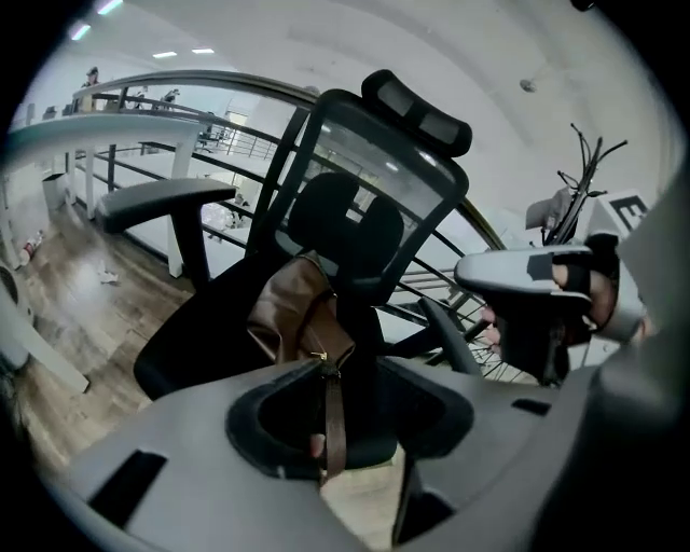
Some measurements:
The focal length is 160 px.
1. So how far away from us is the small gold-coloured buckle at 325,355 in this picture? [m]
0.269 m.
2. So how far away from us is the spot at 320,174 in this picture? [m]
0.388 m.
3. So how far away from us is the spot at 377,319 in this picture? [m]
0.511 m.
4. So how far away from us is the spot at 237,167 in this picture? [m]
0.558 m.
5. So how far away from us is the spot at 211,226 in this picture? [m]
0.751 m.
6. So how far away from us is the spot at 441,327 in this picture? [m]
0.304 m.
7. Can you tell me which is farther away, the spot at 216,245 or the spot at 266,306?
The spot at 216,245, by depth.
